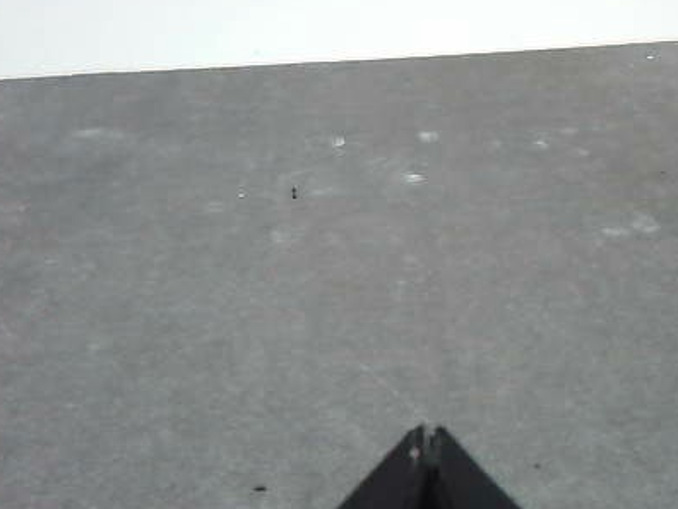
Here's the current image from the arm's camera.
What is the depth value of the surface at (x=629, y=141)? About 0.527 metres
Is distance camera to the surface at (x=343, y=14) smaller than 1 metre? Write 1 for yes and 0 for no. 1
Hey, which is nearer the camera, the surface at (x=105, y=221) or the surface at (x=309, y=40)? The surface at (x=105, y=221)
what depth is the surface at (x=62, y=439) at About 0.316 metres
